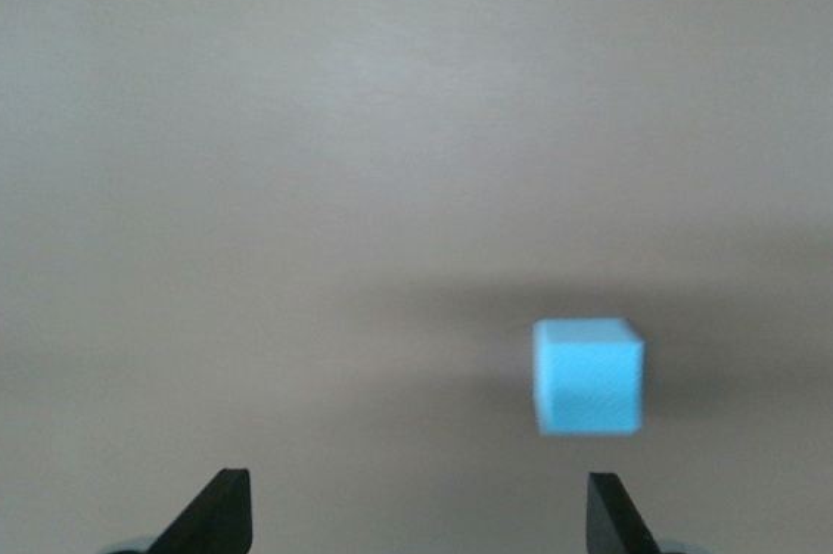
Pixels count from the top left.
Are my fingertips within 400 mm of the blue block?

Yes

